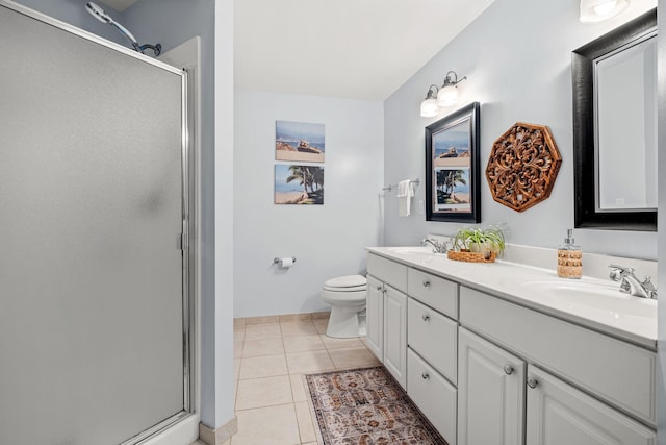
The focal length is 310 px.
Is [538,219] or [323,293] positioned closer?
[538,219]

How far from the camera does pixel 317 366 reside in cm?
228

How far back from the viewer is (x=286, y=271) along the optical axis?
322 cm

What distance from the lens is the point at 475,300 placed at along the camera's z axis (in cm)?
120

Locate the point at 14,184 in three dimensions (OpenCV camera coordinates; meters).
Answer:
(-1.06, -0.12, 1.03)

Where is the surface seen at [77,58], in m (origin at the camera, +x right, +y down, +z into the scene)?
(-0.96, -0.61, 1.17)

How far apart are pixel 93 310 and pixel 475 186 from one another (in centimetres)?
210

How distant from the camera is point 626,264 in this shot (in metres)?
1.17

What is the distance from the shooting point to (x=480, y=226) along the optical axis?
201 cm

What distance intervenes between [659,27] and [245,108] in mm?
3014

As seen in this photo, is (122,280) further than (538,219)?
No

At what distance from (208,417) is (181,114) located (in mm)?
1480

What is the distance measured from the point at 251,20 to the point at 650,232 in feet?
7.68

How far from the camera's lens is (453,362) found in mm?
1314

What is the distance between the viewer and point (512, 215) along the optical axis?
1743 millimetres

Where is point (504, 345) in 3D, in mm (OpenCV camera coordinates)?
(576, 413, 1048)

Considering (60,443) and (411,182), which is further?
(411,182)

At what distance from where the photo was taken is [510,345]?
1019 mm

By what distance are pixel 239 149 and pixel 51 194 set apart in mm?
2048

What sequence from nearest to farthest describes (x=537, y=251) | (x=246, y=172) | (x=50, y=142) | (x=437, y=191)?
1. (x=50, y=142)
2. (x=537, y=251)
3. (x=437, y=191)
4. (x=246, y=172)

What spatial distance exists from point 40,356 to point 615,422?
67.5 inches

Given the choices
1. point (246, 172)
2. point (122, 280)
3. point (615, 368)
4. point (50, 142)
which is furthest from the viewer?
point (246, 172)

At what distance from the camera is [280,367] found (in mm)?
2268
